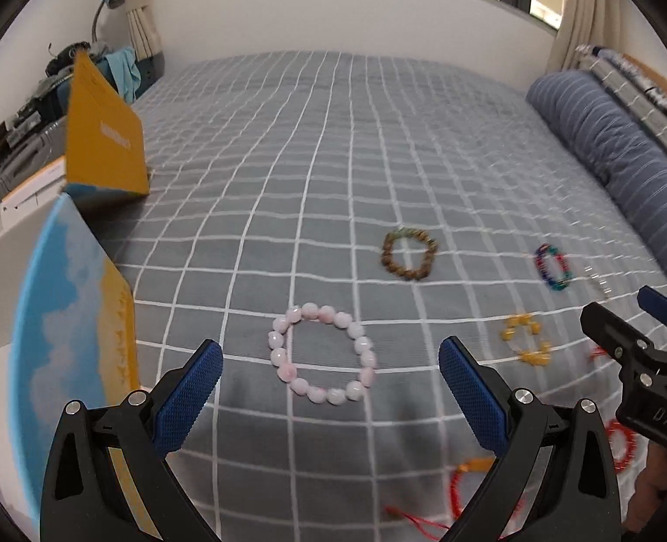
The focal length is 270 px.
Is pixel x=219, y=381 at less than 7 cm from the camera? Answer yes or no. No
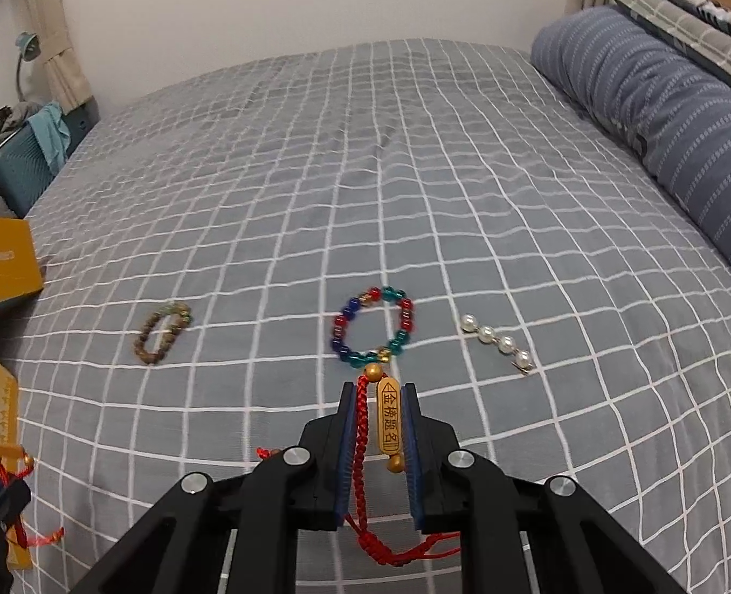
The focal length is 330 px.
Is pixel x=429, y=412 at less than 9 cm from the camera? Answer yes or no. No
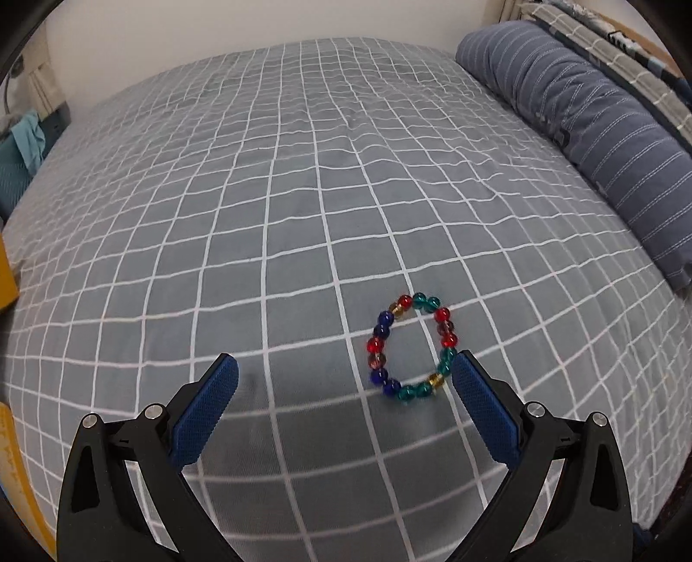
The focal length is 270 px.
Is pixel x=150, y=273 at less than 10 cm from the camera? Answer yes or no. No
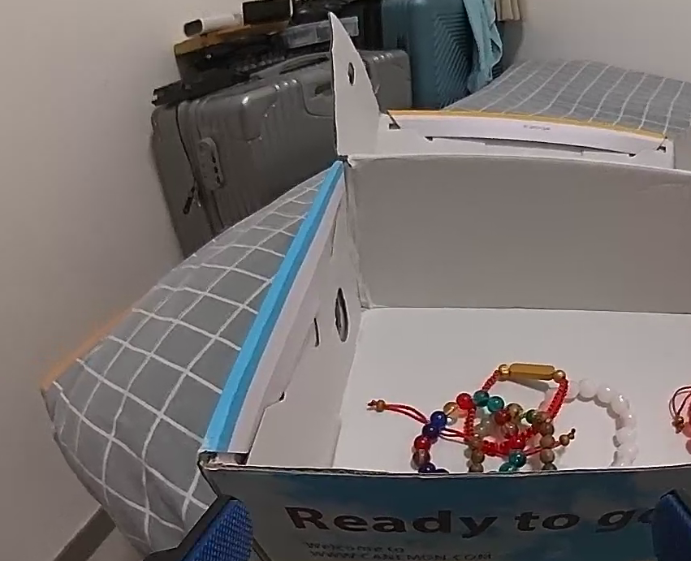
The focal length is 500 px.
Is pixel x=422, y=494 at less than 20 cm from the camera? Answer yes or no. Yes
